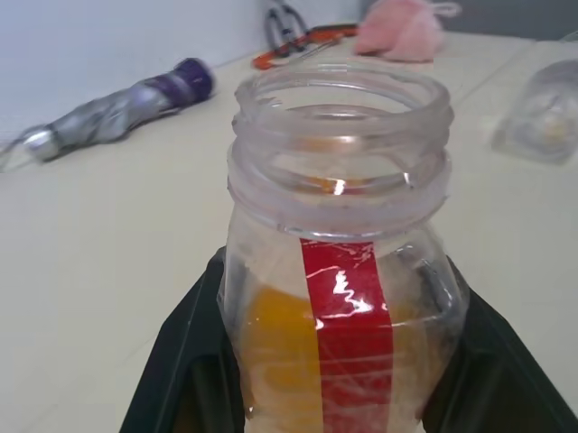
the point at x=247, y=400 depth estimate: 68 mm
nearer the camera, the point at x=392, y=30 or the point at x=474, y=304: The point at x=474, y=304
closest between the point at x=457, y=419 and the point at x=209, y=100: The point at x=457, y=419
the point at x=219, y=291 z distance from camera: 71 mm
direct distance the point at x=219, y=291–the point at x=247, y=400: 21 mm
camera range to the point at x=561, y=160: 301 mm
